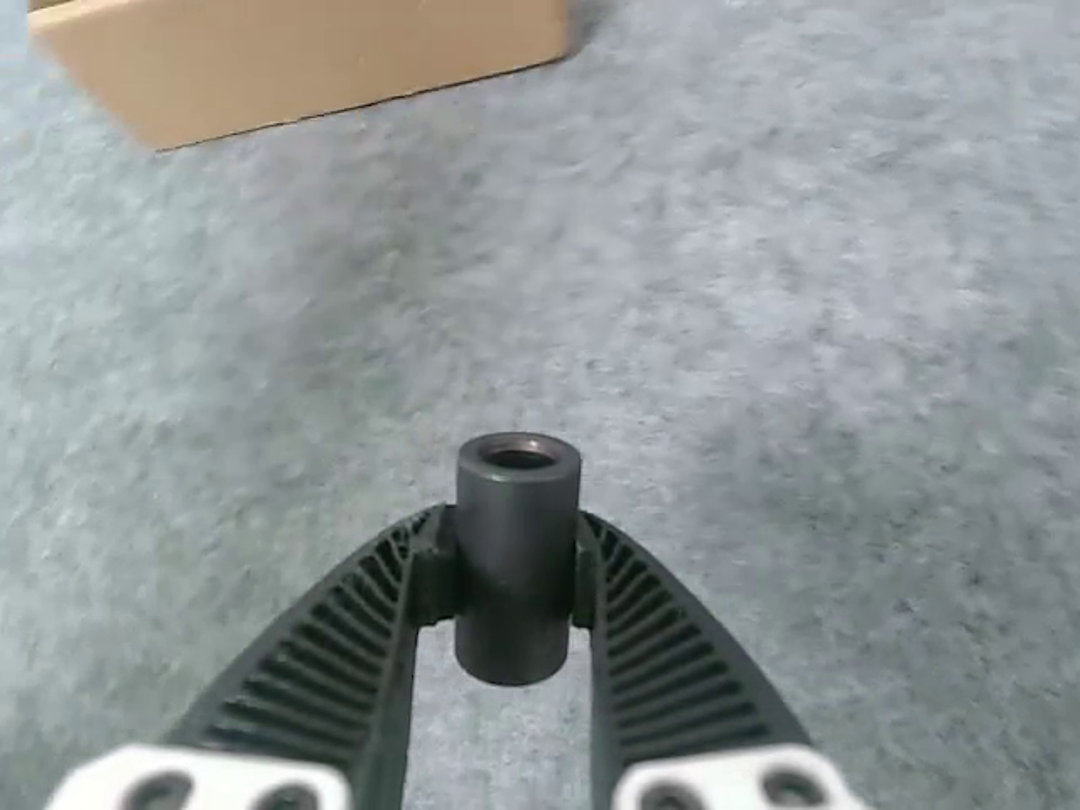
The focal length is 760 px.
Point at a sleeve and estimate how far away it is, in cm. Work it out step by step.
Position in the image: (517, 566)
Edges: (510, 686), (520, 433)
Span in the image = √((520 - 510)² + (686 - 433)²) = 253 px
Real span ≈ 4.2 cm
Distance = focal length × real span / span in the image = 760 × 4.2 / 253 = 12.6 cm
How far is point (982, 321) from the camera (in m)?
0.228
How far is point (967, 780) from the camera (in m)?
0.187
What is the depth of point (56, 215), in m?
0.321
